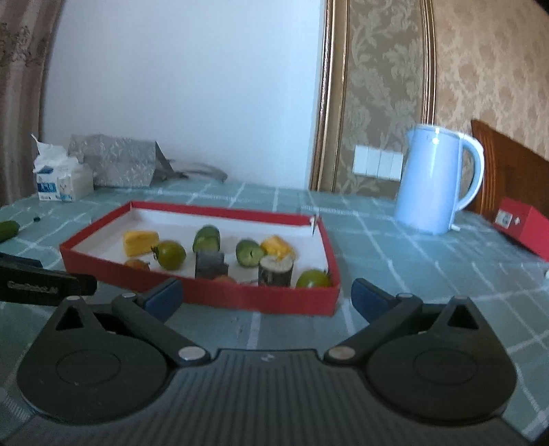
point (210,122) depth from viewpoint (m): 0.814
Euclidean distance point (83,169) to point (325,286) (m): 0.575
point (84,98) z distance from camera (m): 0.783
depth of point (83,169) (m): 0.484
distance from point (84,98) to point (271,149) (m): 0.829
point (210,122) distance from point (74,74) (m): 0.717
